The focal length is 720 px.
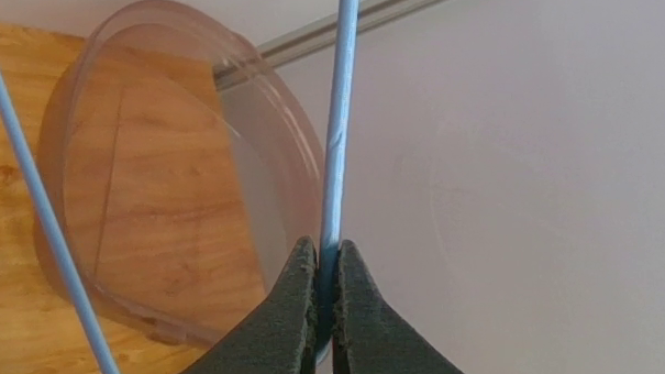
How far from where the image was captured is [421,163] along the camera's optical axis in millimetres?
878

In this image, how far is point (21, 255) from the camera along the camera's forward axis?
62.3 centimetres

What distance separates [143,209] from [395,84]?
342 mm

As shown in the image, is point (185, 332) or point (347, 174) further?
point (347, 174)

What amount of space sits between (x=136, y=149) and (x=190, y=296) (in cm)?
17.4

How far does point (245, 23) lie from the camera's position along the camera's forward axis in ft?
2.798

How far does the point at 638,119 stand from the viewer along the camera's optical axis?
2.539 ft

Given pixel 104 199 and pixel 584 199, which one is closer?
pixel 104 199

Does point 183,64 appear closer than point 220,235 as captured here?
Yes

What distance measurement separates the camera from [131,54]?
750 millimetres

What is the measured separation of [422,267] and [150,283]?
33.0 centimetres

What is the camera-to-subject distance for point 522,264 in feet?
2.732

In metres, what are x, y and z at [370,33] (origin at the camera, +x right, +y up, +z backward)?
(0.049, 0.195, -0.898)

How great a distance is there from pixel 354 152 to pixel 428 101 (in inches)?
4.54

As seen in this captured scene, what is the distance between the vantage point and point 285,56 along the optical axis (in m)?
0.940

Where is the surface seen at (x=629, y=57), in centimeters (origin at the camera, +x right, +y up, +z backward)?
(32.4, 14.2, -77.4)

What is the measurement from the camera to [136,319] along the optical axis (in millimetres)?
584

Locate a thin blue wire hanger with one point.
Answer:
(340, 73)
